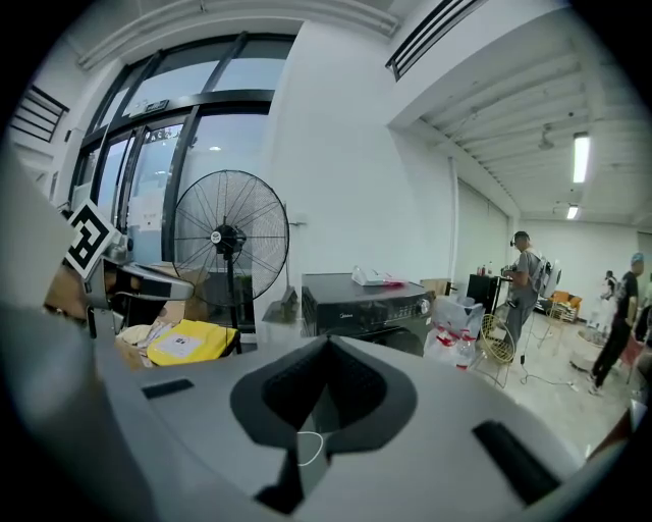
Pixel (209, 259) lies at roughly 800 millimeters from the camera.
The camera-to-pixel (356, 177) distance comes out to 1285 millimeters.
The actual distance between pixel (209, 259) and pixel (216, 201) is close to 350 millimeters.
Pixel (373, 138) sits 1288 millimeters from the camera.
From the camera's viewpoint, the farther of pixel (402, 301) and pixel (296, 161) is pixel (296, 161).
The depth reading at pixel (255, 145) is 1305 millimeters.
